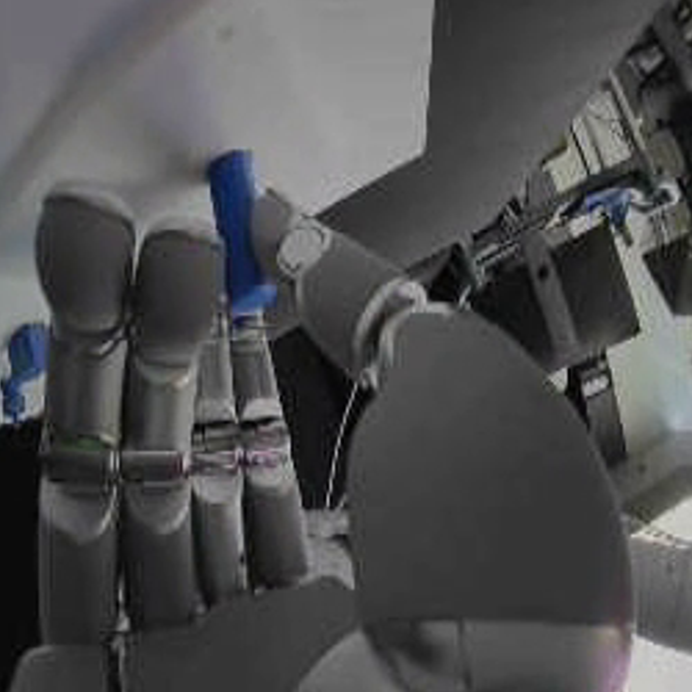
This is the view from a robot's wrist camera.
Which of the two, pixel x=560, y=62 or the blue peg near x=239, y=228, is further from the camera? Tell me briefly. Pixel x=560, y=62 is further away.
Which of the two, pixel x=438, y=48 or pixel x=15, y=231, is further from the camera? Tell me briefly. Pixel x=438, y=48 is further away.
Which of the two, pixel x=388, y=53 or pixel x=31, y=40, is further from the camera? Tell me briefly. Pixel x=388, y=53 is further away.
Which of the two, pixel x=469, y=4 or pixel x=582, y=51, is further from the camera? Tell me briefly. Pixel x=582, y=51 is further away.
How far from the blue peg near x=239, y=228 is pixel x=388, y=53? Tell me briefly. Around 7.0 cm.
